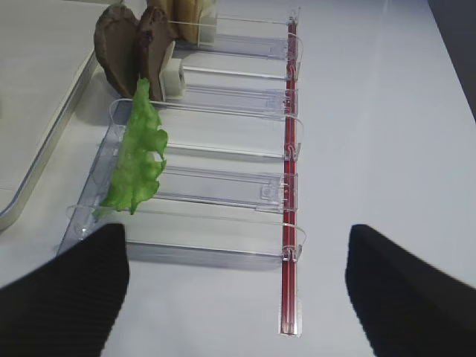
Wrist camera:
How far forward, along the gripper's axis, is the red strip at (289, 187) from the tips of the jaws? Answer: 0.205 metres
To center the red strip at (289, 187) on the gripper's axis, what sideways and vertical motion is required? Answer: Right: 0.048 metres; down: 0.074 metres
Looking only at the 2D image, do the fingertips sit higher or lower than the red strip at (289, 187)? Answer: Lower
